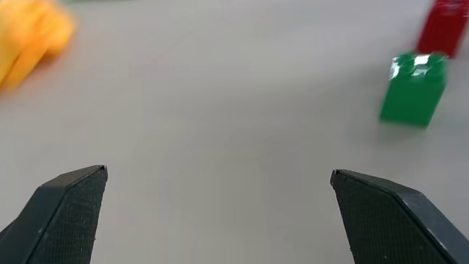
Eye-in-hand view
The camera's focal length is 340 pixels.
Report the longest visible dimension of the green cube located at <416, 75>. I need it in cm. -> 5 centimetres
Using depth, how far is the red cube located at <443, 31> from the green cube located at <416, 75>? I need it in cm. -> 10 centimetres
